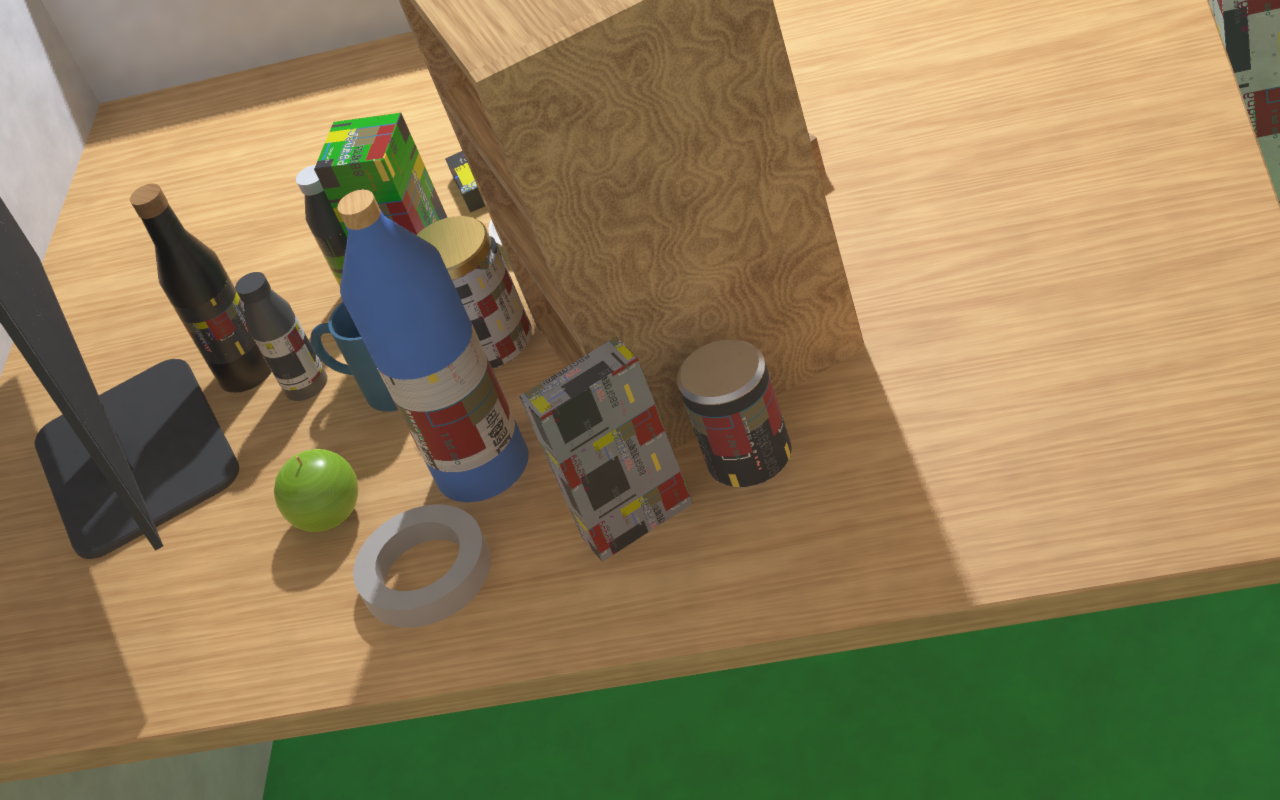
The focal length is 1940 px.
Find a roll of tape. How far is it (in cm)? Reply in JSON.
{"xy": [435, 594], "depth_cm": 161.1}
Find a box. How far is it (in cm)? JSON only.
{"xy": [607, 448], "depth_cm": 155.3}
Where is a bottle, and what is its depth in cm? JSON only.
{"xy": [280, 338], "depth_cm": 182.1}
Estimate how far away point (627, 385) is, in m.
1.529
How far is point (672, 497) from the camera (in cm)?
162.0
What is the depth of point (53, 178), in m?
2.232
